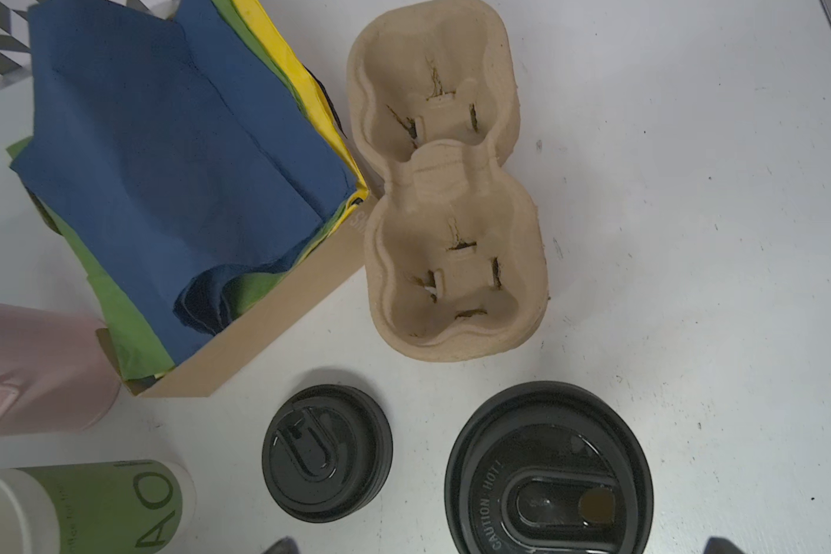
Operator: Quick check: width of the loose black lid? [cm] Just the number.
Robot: 8.7
